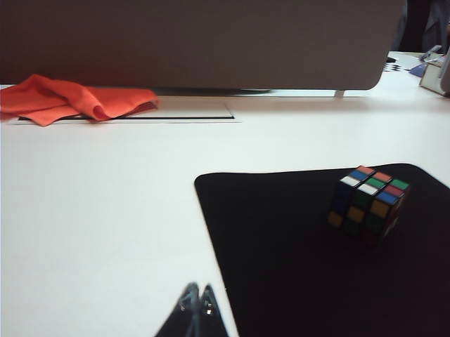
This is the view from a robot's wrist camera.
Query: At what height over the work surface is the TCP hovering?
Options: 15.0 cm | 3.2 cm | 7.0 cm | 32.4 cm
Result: 15.0 cm
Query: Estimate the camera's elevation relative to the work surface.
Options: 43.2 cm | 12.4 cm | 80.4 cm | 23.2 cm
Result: 23.2 cm
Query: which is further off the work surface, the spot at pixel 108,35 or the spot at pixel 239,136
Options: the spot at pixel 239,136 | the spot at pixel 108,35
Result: the spot at pixel 108,35
